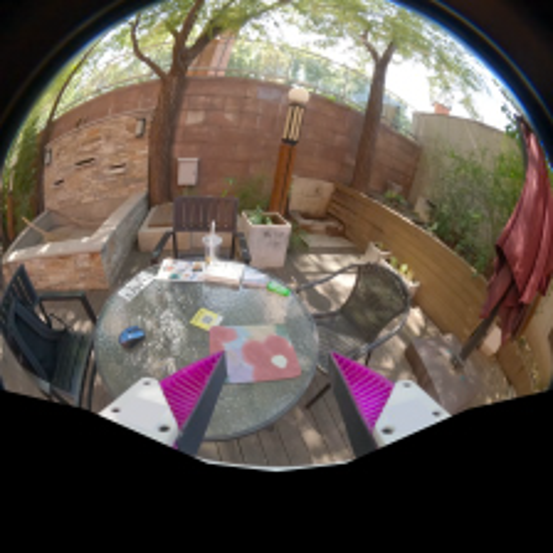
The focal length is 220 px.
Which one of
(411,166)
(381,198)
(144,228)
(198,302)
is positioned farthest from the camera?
(411,166)

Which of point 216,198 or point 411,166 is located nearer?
point 216,198

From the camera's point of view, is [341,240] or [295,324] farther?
[341,240]

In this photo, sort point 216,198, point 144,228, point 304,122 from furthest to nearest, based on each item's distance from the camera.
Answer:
point 304,122
point 144,228
point 216,198

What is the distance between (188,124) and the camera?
2565 millimetres

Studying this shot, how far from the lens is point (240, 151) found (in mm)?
3129

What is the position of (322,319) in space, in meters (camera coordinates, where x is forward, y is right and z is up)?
(1.311, 0.282, -0.273)

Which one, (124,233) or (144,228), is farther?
(144,228)

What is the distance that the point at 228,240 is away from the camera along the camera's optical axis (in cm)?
254.0

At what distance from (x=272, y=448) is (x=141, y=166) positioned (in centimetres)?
369.2

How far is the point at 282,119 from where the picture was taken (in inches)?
116.21

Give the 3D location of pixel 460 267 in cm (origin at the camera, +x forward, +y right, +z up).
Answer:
(167.1, 197.2, 8.6)

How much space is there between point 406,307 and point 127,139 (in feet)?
12.737

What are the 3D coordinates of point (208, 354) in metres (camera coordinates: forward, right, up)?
(0.577, -0.198, -0.227)

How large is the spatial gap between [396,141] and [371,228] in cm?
270.0

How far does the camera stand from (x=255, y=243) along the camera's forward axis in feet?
6.954

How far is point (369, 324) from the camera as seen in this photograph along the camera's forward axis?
3.929 feet

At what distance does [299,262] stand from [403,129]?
4255 mm

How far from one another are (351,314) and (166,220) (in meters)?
2.299

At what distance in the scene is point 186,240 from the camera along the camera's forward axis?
2.275 m

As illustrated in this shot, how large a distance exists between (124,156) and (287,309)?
3.427 m

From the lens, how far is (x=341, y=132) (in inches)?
129.17

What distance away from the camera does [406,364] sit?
153.0 cm
